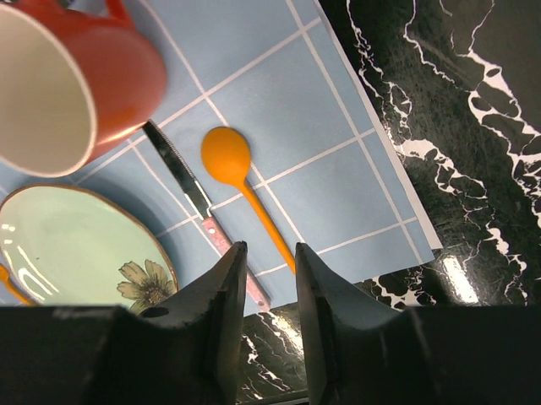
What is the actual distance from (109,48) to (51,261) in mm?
289

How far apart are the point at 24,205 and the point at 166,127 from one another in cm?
17.7

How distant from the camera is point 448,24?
200 mm

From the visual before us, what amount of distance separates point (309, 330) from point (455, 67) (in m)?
0.20

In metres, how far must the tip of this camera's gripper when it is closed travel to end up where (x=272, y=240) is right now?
0.15

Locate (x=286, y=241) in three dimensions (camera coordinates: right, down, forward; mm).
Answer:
(12, 32, 301)

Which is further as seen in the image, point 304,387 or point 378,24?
point 304,387

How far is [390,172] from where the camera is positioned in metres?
0.25

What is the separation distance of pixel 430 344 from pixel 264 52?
0.23m

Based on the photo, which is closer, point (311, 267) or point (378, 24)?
point (311, 267)

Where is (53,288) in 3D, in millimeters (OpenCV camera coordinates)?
(-257, 96, 382)

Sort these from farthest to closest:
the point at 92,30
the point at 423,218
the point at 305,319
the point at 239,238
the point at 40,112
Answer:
the point at 239,238, the point at 423,218, the point at 40,112, the point at 92,30, the point at 305,319

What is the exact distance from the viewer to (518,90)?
0.21 m

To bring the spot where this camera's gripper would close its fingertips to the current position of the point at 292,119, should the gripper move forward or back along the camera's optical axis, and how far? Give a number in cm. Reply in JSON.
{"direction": "forward", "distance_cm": 9.6}

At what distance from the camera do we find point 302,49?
22.0 cm

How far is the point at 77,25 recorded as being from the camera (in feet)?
0.51

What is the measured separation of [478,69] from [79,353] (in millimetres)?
252

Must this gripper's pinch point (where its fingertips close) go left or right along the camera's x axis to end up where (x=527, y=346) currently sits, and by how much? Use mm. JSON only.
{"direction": "right", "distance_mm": 27}

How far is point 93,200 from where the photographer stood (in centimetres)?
29.0

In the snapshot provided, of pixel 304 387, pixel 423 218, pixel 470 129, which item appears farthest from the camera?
pixel 304 387

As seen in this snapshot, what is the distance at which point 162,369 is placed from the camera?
0.05 meters

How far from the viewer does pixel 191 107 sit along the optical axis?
254 millimetres

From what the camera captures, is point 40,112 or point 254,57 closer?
point 40,112

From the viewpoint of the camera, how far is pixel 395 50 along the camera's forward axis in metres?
0.21

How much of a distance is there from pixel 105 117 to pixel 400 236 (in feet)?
0.76

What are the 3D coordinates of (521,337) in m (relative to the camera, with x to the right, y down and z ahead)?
(0.025, 0.013, 0.033)

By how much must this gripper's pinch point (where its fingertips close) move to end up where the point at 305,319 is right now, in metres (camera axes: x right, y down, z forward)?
(0.012, 0.017, -0.043)
